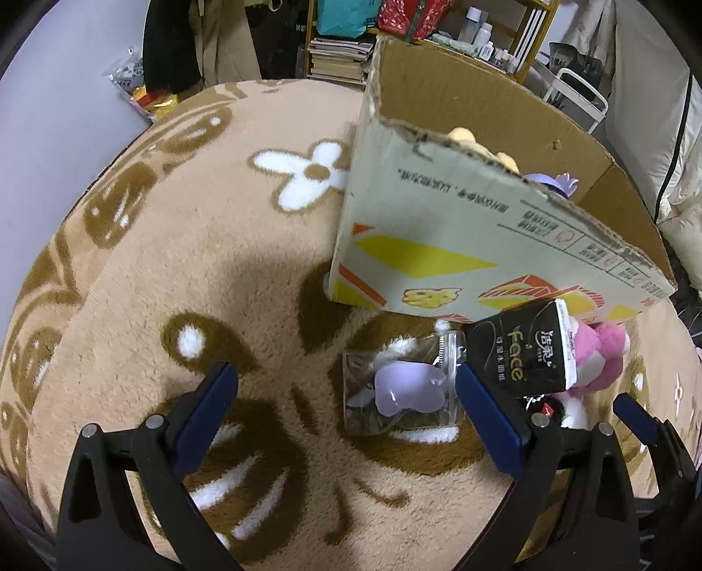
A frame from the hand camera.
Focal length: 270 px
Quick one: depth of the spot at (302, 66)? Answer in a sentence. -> From the viewpoint of this photo, the spot at (302, 66) is 0.686m away.
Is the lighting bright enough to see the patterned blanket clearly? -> Yes, the scene is well lit and the blanket's pattern is clear.
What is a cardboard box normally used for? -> It is used for storing or carrying things.
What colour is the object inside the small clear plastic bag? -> Light purple
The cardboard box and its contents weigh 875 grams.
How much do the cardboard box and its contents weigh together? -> 875 grams
